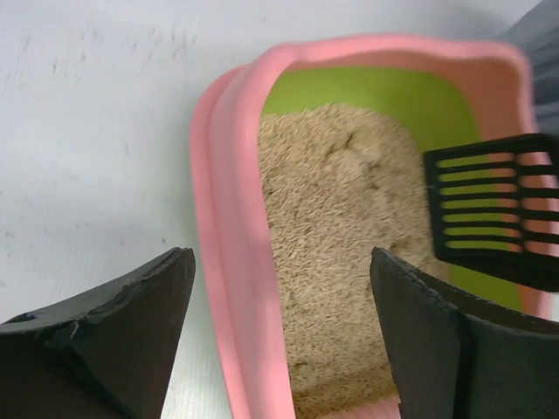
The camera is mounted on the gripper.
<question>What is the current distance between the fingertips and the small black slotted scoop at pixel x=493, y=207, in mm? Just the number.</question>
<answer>194</answer>
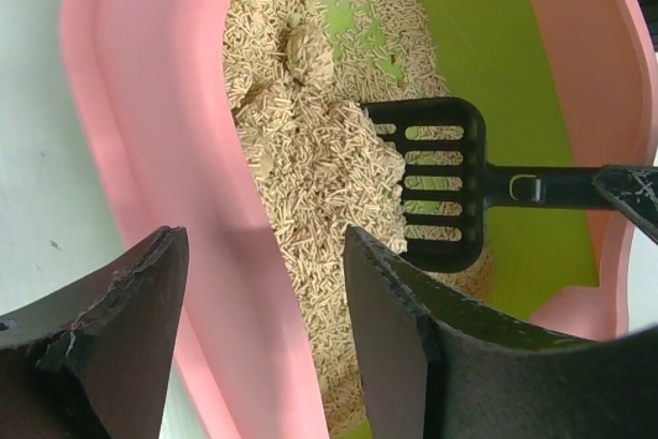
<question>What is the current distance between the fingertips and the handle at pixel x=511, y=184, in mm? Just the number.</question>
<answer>179</answer>
